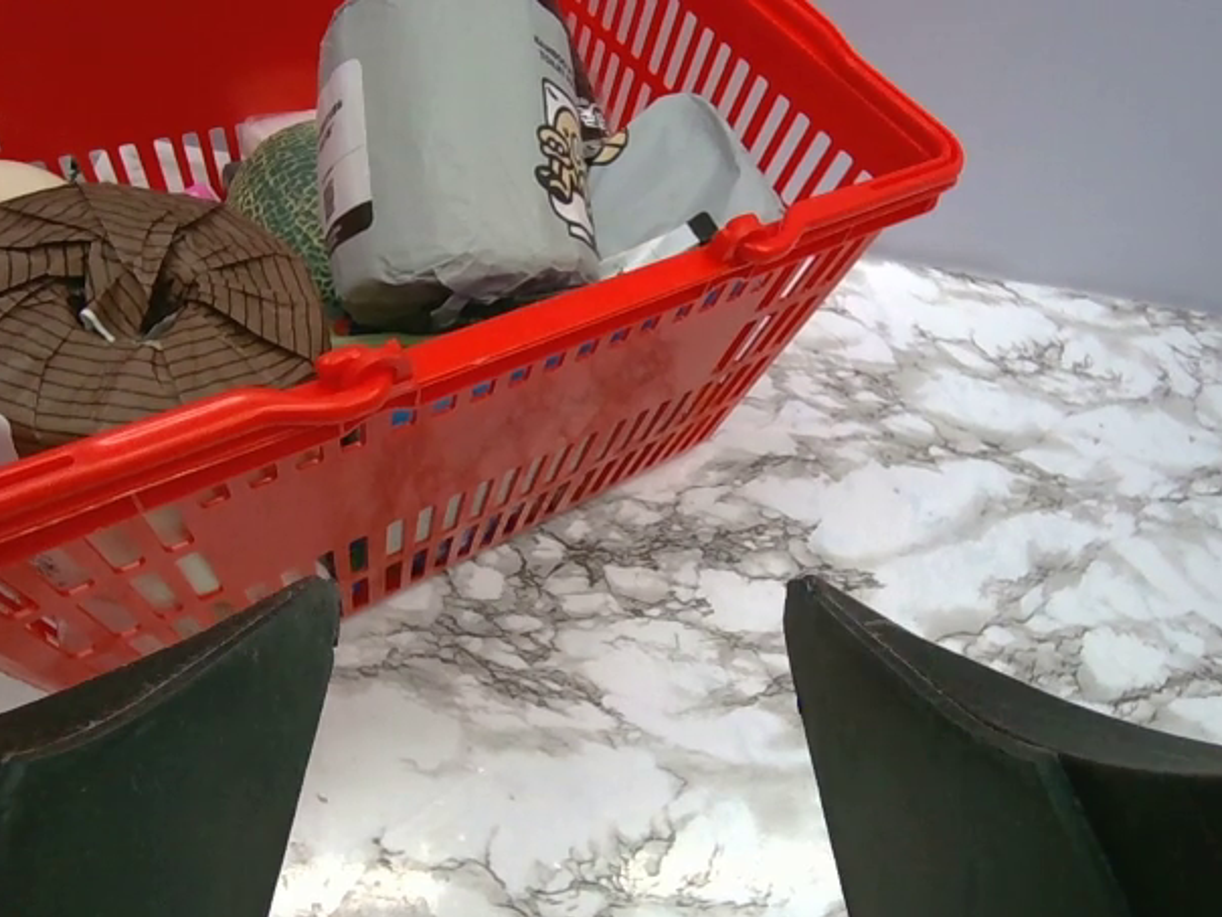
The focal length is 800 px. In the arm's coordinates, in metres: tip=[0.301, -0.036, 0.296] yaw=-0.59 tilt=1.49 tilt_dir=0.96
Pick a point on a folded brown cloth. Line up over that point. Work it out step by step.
Folded brown cloth: at (122, 292)
Where the gripper would land: (450, 867)
Offset right in the image ≈ -0.127 m
Offset up in the image ≈ 0.116 m
Image right, in the arm's axes = (cos(yaw), sin(yaw)) = (cos(-0.59), sin(-0.59)) = (0.831, -0.556)
Image up, in the arm's axes = (-sin(yaw), cos(yaw)) = (0.556, 0.831)
Move = offset right × image right + offset up × image up = -0.127 × (0.831, -0.556) + 0.116 × (0.556, 0.831) = (-0.041, 0.167) m
Goal = tip + move = (0.301, -0.036) + (-0.041, 0.167) = (0.260, 0.131) m
Distance to move = √((-0.041)² + 0.167²) = 0.172 m
Lined up before the move (within 0.02 m)? 0.172 ≥ 0.02, so no
